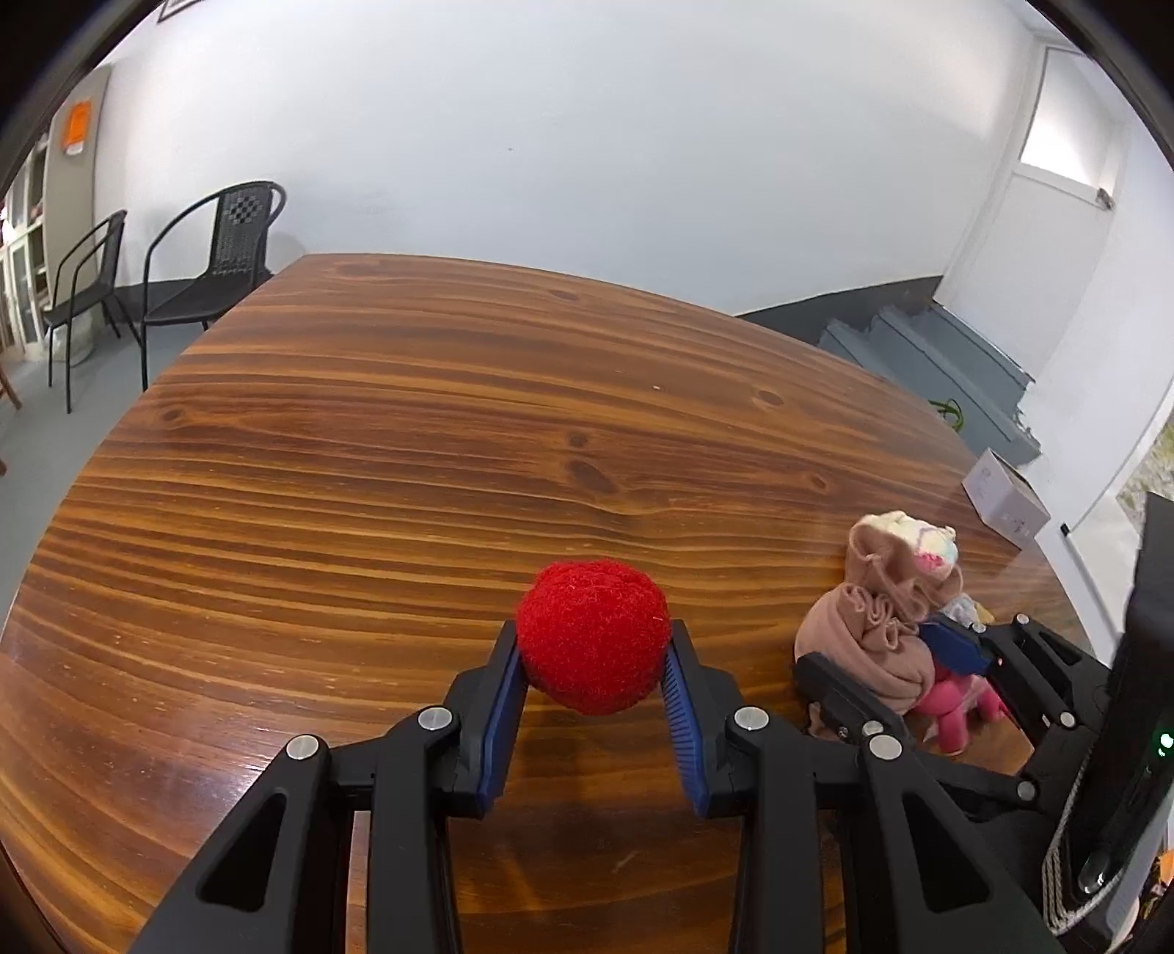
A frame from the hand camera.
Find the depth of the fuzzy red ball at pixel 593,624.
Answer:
Maybe 10.4 centimeters.
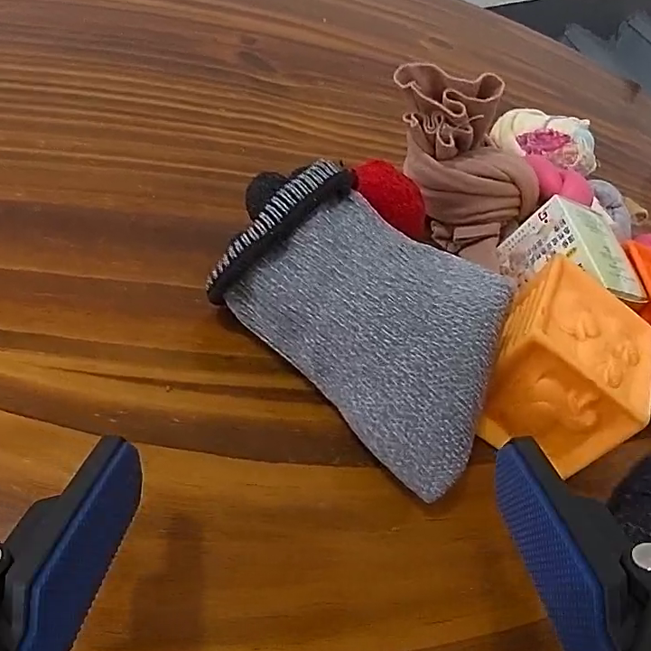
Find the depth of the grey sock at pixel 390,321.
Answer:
Maybe 16.5 centimeters.
